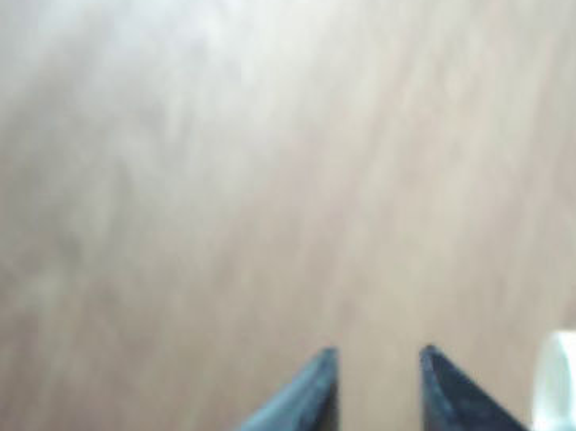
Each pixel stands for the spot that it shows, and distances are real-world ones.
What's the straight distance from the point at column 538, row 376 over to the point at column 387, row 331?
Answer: 0.055 m
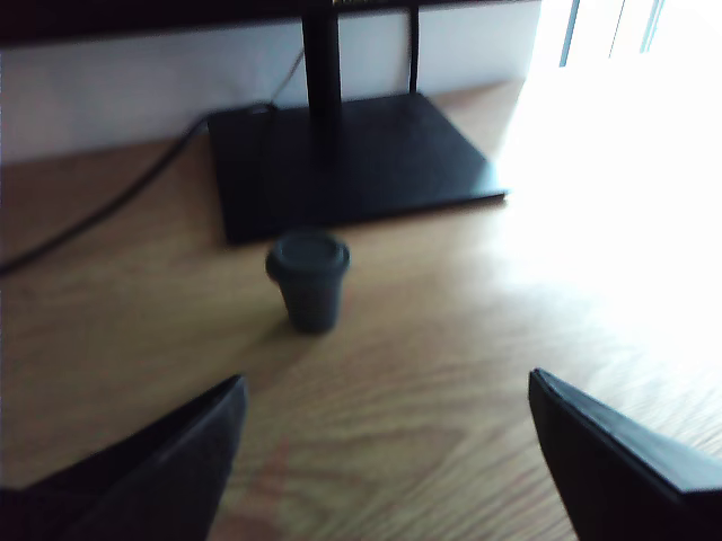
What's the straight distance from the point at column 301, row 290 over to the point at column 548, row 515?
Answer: 0.119 m
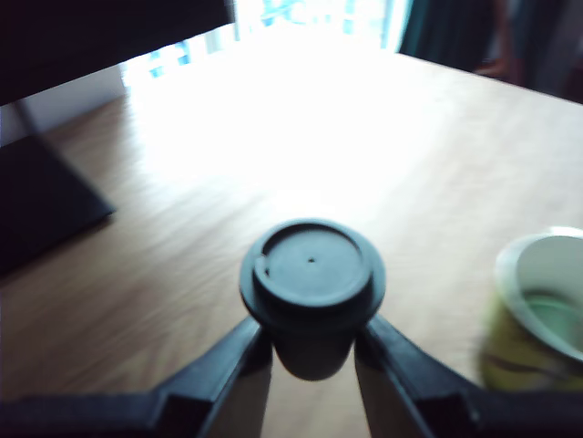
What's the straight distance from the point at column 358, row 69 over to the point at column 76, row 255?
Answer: 0.425 m
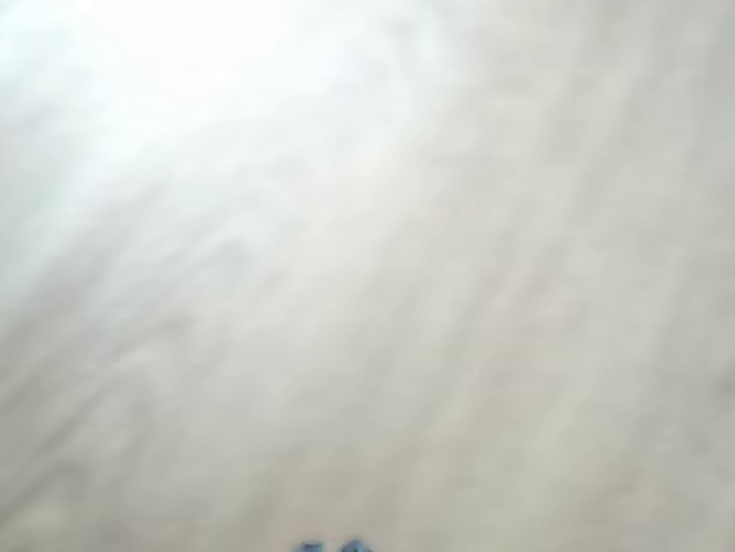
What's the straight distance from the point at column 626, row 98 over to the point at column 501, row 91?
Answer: 0.048 m
